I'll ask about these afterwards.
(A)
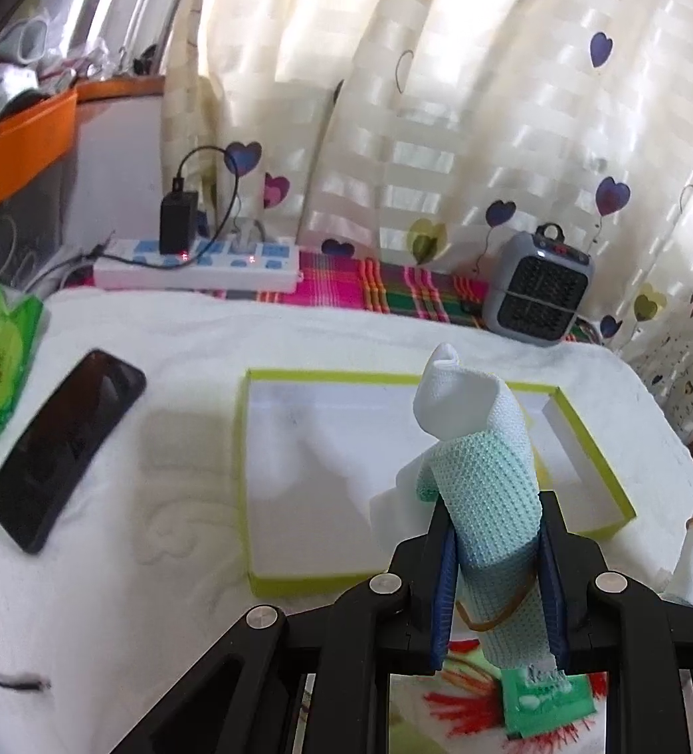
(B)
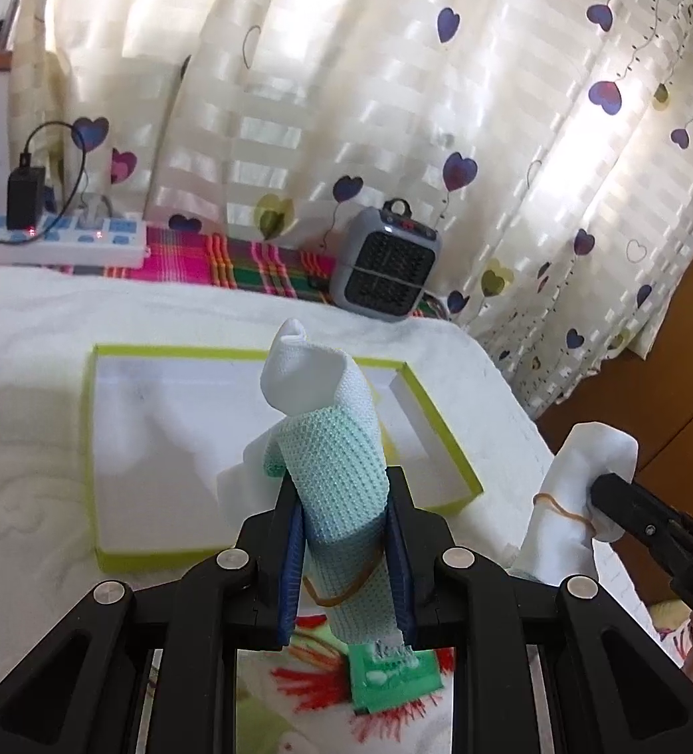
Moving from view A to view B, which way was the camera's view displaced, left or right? right
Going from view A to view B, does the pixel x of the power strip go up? no
